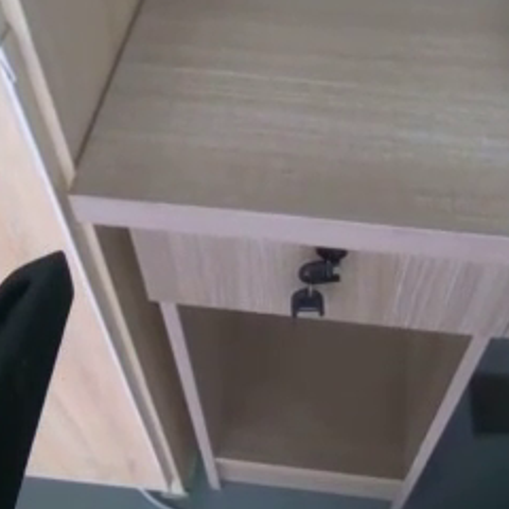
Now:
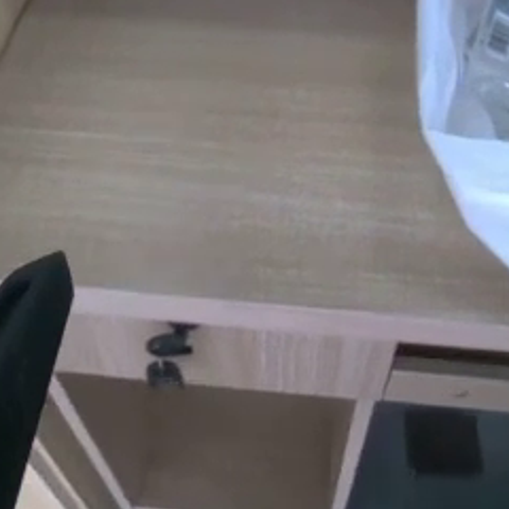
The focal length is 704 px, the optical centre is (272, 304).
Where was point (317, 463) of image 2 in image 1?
[391, 420]
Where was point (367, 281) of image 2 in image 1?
out of view
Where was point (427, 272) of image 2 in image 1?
out of view
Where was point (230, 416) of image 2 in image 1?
[305, 374]
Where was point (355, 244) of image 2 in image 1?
[502, 178]
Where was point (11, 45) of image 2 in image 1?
out of view
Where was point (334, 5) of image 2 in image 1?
out of view
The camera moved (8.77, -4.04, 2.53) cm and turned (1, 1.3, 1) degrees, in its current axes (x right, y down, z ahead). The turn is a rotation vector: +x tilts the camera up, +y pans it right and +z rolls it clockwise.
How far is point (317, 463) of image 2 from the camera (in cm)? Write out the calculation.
In image 1: (391, 420)
Lens distortion: small
With the camera's turn undone = (391, 420) rotated by (-1, -1.3, -1) degrees = (377, 430)
Disparity in x = 377 − 317 = 60 px
Pixels from centre = 377 − 272 = 105 px
Depth = (focal length × move right − pixels from centre × move ahead) / disparity = (704 × 8.77 − 105 × 2.53) / 60 = (6174.08 − 265.65) / 60 = 5908.43 / 60 = 98.5 cm
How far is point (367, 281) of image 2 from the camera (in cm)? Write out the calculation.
In image 1: out of view, so can't triangulate
Depth by eye ≈ 42.4 cm
